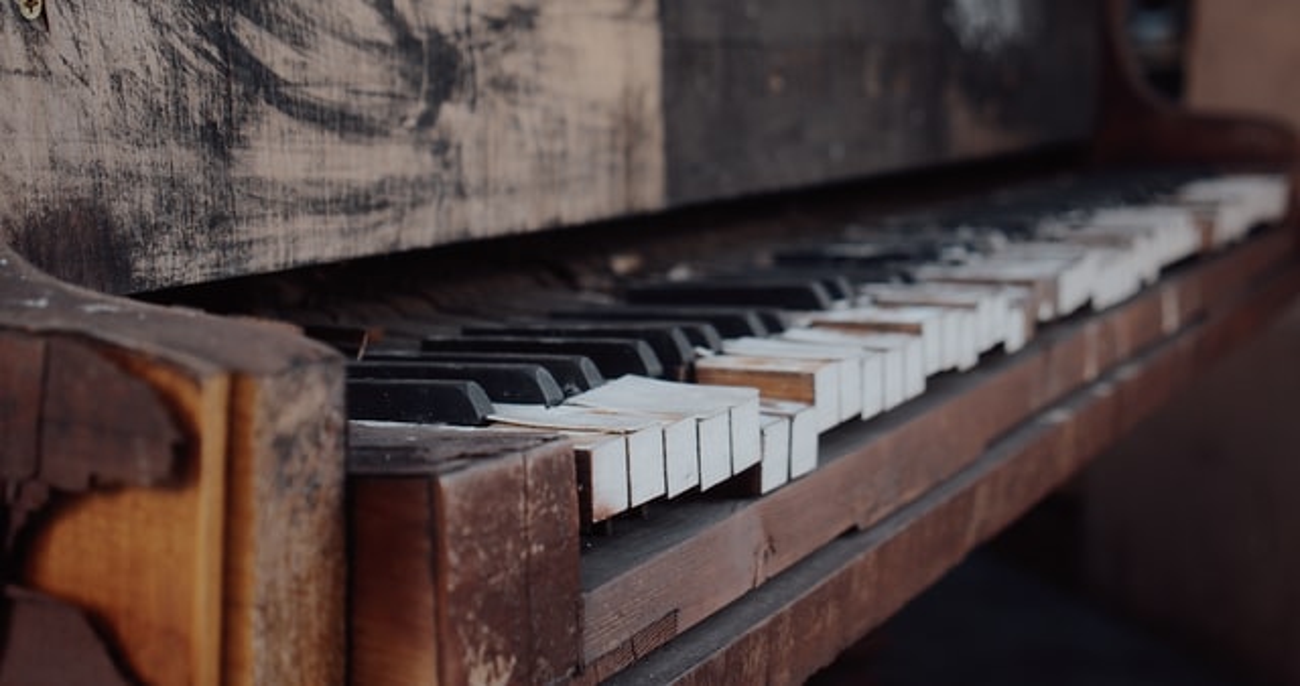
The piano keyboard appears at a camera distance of 1.87m.
